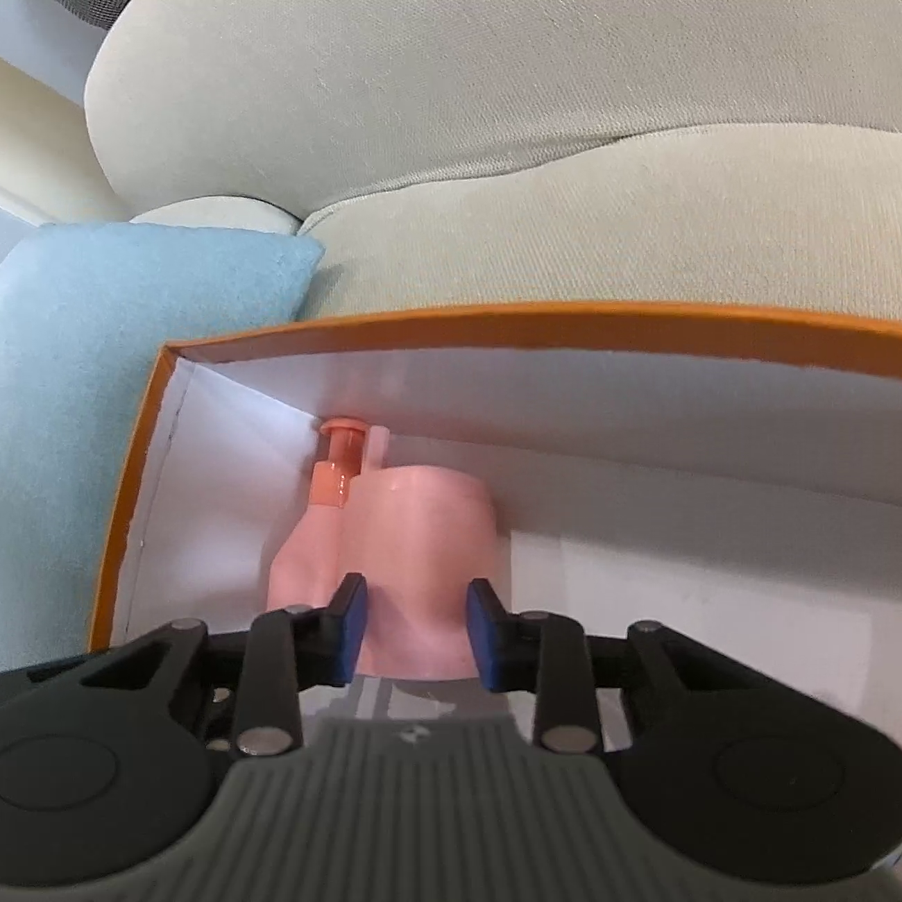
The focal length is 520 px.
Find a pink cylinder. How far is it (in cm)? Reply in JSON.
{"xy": [418, 527], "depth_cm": 14.2}
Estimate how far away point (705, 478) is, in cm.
15.1
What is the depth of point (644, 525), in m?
0.158
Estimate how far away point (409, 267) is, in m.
0.322
